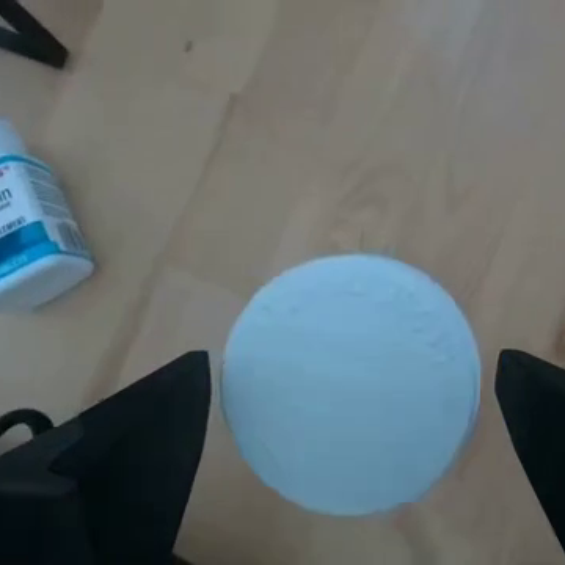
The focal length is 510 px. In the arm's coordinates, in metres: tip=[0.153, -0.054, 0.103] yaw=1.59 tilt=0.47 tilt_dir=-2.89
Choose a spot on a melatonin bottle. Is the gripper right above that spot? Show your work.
Melatonin bottle: at (2, 236)
Going straight down, the gripper lands at: (355, 376)
Gap right in the image ~ -0.155 m
Gap up in the image ~ 0.054 m
Image right, in the arm's axes = (cos(yaw), sin(yaw)) = (cos(1.59), sin(1.59)) = (-0.019, 1.000)
Image up, in the arm's axes = (-sin(yaw), cos(yaw)) = (-1.000, -0.019)
Move = gap right * image right + gap up * image up = -0.155 * (-0.019, 1.000) + 0.054 * (-1.000, -0.019) = (-0.051, -0.156) m
Goal = tip + move = (0.153, -0.054) + (-0.051, -0.156) = (0.102, -0.210) m
Distance to move = sqrt((-0.051)**2 + (-0.156)**2) = 0.164 m
Lined up (within 0.02 m)? 0.164 >= 0.02, so no
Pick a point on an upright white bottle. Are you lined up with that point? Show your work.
Upright white bottle: at (350, 382)
Going straight down, the gripper lands at: (355, 376)
Gap right in the image ~ 0.000 m
Gap up in the image ~ 0.000 m
Image right, in the arm's axes = (cos(yaw), sin(yaw)) = (cos(1.59), sin(1.59)) = (-0.019, 1.000)
Image up, in the arm's axes = (-sin(yaw), cos(yaw)) = (-1.000, -0.019)
Move = gap right * image right + gap up * image up = 0.000 * (-0.019, 1.000) + 0.000 * (-1.000, -0.019) = (0.000, 0.000) m
Goal = tip + move = (0.153, -0.054) + (0.000, 0.000) = (0.153, -0.054) m
Distance to move = sqrt(0.000**2 + 0.000**2) = 0.000 m
Lined up (within 0.02 m)? 0.000 < 0.02, so yes
